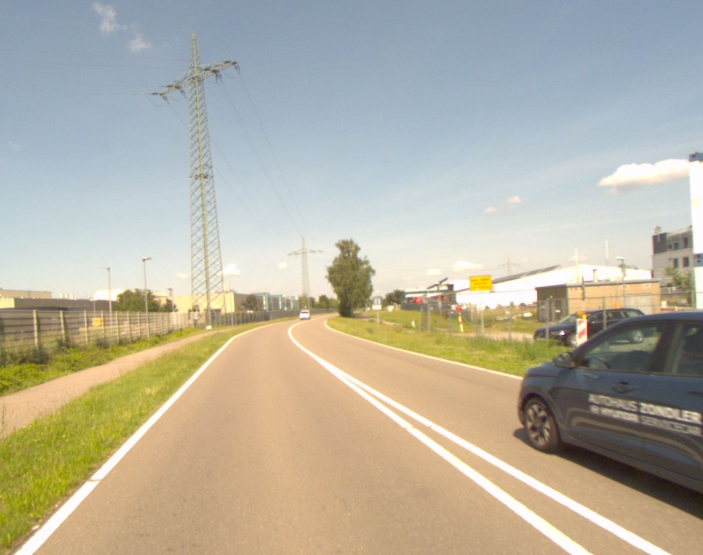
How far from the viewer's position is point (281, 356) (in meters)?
18.7

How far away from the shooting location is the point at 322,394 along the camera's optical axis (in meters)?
10.3

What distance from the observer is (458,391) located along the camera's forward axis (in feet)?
34.4

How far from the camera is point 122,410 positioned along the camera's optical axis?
8103 millimetres

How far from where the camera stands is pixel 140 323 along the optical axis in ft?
95.7

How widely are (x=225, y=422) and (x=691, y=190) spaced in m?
14.3

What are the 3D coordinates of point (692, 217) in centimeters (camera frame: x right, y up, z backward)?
(854, 146, -1594)

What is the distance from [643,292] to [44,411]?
46234mm

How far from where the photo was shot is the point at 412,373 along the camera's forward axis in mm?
13337

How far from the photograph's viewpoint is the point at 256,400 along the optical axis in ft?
31.0

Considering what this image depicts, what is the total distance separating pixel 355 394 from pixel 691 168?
11737 millimetres

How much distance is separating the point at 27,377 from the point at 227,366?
5752 millimetres

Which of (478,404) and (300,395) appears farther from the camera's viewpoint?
(300,395)

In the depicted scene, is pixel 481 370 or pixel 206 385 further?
pixel 481 370

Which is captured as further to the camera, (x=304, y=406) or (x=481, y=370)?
(x=481, y=370)

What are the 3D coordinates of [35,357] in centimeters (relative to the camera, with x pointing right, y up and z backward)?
(-986, -246, -1434)

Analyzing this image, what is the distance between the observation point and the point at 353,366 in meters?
15.1

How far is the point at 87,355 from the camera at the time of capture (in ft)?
53.8

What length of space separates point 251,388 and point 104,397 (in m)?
3.10

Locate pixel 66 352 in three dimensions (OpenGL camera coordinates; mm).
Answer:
(-9508, -2457, -15503)

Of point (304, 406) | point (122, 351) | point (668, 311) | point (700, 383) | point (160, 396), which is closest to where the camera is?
point (700, 383)

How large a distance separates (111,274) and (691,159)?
28.8m

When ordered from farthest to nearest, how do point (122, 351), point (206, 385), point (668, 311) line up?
1. point (668, 311)
2. point (122, 351)
3. point (206, 385)
